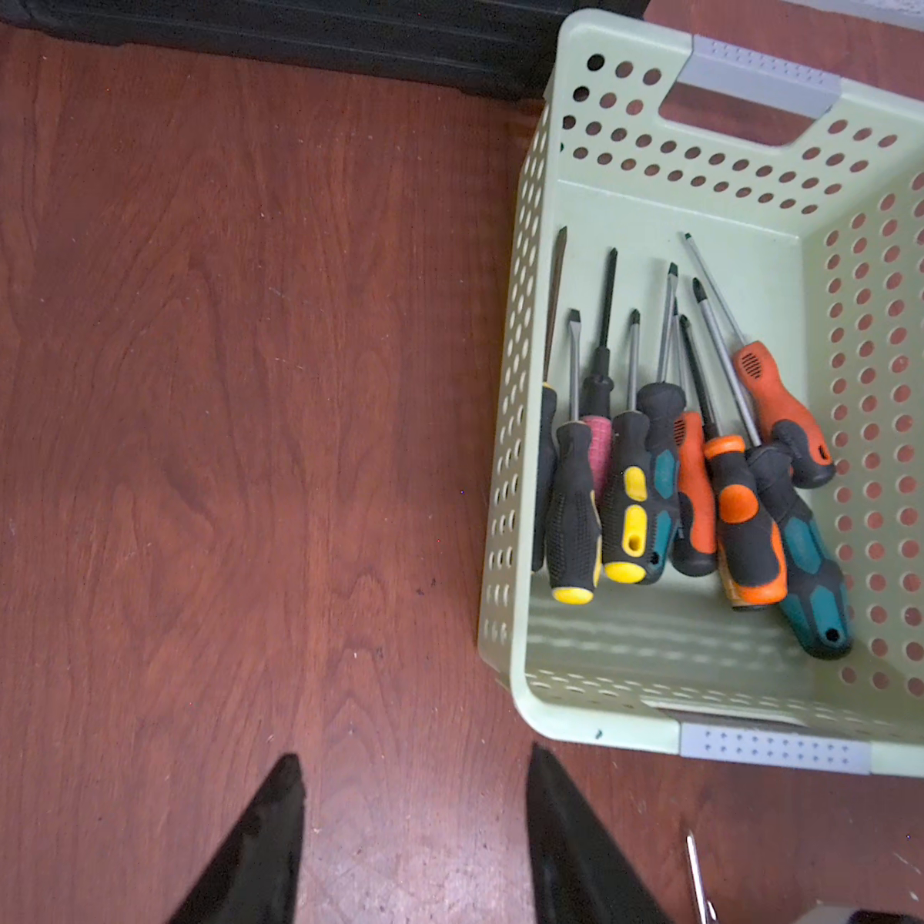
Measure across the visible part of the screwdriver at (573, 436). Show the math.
True size ≈ 15.9 cm
Edge pixels: (573, 310), (573, 604)
Size in pixels = 604 − 310 = 294 px
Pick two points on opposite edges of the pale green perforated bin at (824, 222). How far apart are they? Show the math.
True size ≈ 29.9 cm
Edge pixels: (738, 760), (799, 66)
Size in pixels = √((799 − 738)² + (760 − 66)²) = 697 px
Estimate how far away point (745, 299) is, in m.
0.326
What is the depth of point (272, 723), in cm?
24.5
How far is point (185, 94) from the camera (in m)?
0.297
